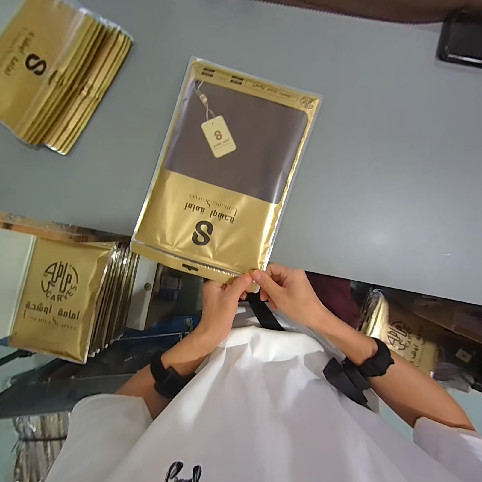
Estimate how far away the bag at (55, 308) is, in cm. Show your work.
Edge pixels: (73, 242), (46, 354)
Actual size ~ 32.9 cm
Size in pixels = sqrt((73 - 46)**2 + (354 - 242)**2) = 115 px
Focal length ~ 210 px
Distance = focal length * actual size / size in pixels = 210 * 32.9 / 115 = 60.1 cm
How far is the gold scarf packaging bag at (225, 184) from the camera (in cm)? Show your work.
Edge pixels: (254, 76), (188, 273)
Actual size ~ 35.9 cm
Size in pixels = sqrt((254 - 188)**2 + (273 - 76)**2) = 208 px
Distance = focal length * actual size / size in pixels = 210 * 35.9 / 208 = 36.2 cm
